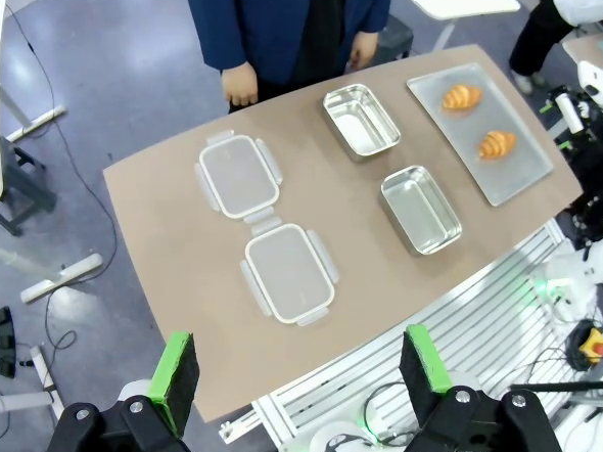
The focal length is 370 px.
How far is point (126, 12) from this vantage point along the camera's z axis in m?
2.13

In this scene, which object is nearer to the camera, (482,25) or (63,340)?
(63,340)

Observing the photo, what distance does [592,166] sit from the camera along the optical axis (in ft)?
6.11

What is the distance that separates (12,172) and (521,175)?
1.93 meters

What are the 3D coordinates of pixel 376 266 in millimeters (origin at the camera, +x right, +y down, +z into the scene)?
(157, 84, 762)

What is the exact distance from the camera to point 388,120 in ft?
2.73

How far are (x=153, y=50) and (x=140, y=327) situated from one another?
5.389 feet

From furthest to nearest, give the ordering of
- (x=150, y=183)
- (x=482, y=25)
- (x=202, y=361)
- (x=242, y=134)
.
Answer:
(x=482, y=25)
(x=242, y=134)
(x=150, y=183)
(x=202, y=361)

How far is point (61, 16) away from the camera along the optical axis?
2.10 m

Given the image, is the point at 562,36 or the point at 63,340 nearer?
the point at 63,340

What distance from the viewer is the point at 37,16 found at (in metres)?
2.10

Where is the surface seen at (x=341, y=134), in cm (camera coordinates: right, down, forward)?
(9.0, -20.5, 81.1)

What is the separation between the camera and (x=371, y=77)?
3.069 feet

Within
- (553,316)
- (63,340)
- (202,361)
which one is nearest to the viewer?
(202,361)

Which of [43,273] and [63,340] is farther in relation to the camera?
[63,340]

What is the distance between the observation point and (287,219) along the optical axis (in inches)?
30.58

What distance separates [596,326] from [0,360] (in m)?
2.50

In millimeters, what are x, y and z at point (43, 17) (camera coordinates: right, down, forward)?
(-2039, -1670, 2089)

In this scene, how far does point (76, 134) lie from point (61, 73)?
0.57 meters

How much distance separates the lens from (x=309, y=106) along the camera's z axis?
878mm

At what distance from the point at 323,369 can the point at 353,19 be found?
84.2 centimetres

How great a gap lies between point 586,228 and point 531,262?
1.44 metres

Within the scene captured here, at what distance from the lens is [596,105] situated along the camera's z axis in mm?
537
